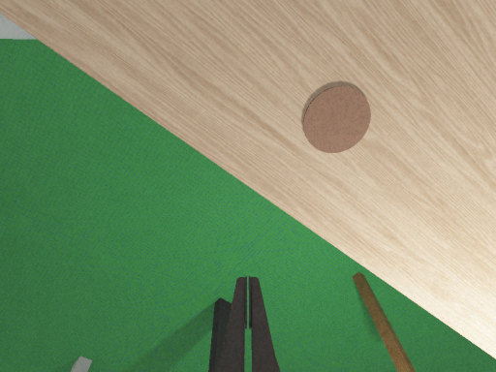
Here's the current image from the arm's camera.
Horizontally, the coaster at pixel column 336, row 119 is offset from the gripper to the right.
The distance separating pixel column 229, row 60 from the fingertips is 31.0 centimetres.
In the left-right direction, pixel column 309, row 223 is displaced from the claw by 10.9 centimetres to the right.
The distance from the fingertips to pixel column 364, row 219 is 40.2 centimetres.
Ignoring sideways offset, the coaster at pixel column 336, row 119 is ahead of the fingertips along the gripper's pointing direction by 29.7 centimetres.
